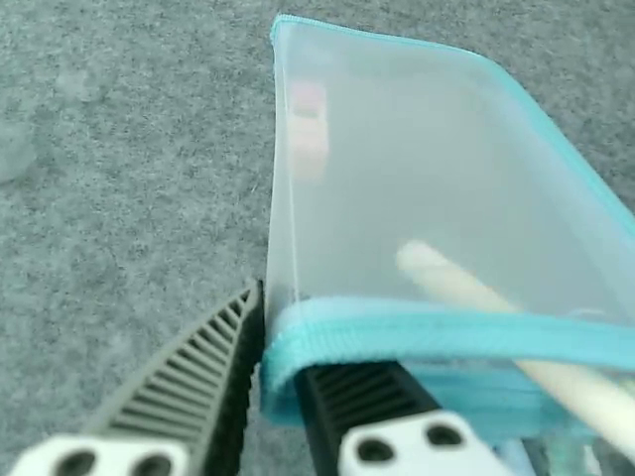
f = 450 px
Estimate, in the real 3D scene, the distance from the point at column 183, row 250 to the point at column 151, row 286. In m, please. Roughly is fine.
=> distance from the point at column 183, row 250 to the point at column 151, row 286 is roughly 0.02m
What's the range from the camera to the point at column 151, row 286 in m? Roughly is fine.
=> From the viewpoint of this photo, the point at column 151, row 286 is 0.19m away.
The point at column 156, row 365 is less than 0.16m from camera, true?
=> yes
Range to the point at column 353, row 281 in m? Roughly is fine.
=> From the lens, the point at column 353, row 281 is about 0.19m away.
